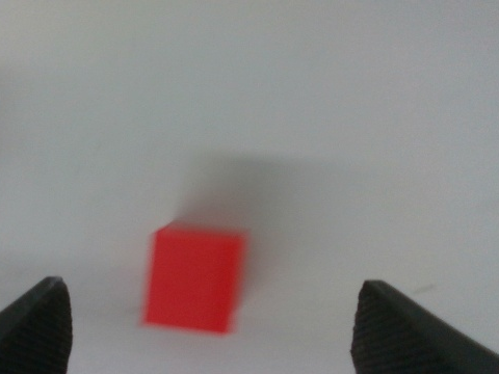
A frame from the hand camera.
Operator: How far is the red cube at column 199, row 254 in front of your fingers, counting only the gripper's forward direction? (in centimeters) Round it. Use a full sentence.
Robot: The approach-axis offset between the TCP and the red cube at column 199, row 254 is 11 cm.
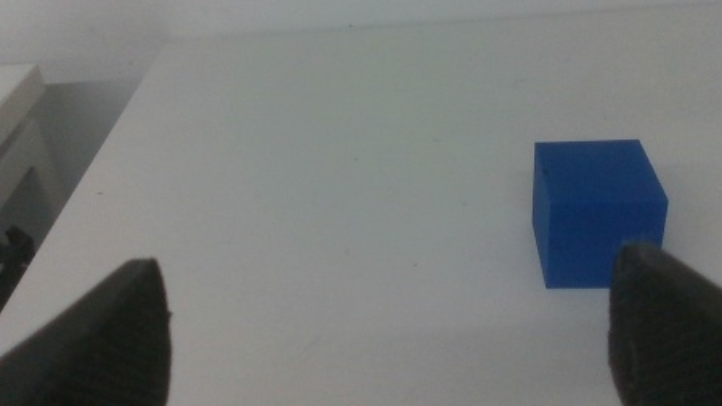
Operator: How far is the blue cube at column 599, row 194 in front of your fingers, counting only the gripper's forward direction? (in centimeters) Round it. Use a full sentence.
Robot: The approach-axis offset between the TCP and the blue cube at column 599, row 194 is 17 cm.
